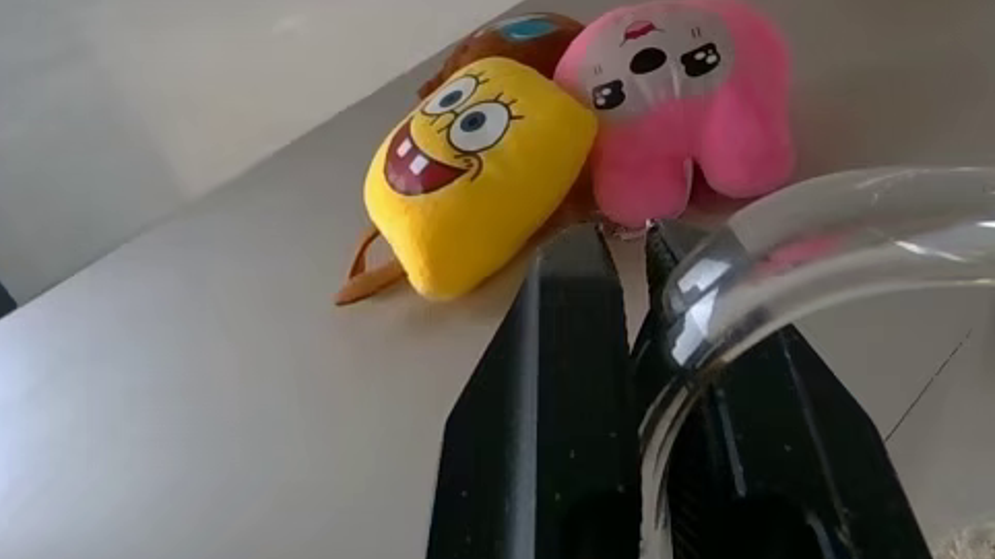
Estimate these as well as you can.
### Roughly how long would you say the yellow toy at column 484, row 161 is?
(A) 11.4cm (B) 5.3cm
(A)

### 11cm of clearance, enough for the yellow toy at column 484, row 161?
(A) No (B) Yes
(B)

